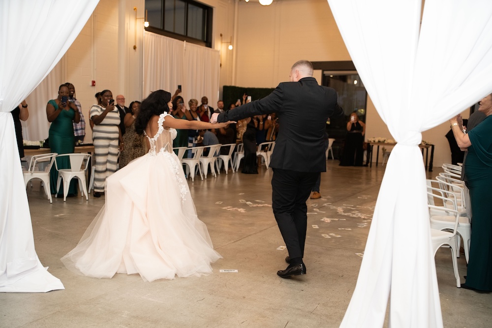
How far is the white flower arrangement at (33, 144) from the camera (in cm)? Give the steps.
Edge pixels: (23, 143), (43, 145)
Real size ≈ 31.1 cm
Size in pixels = √((43 - 23)² + (145 - 143)²) = 20 px
Focal length ≈ 480 px
Distance = focal length · real size / size in pixels = 480 · 31.1 / 20 = 746.4 cm
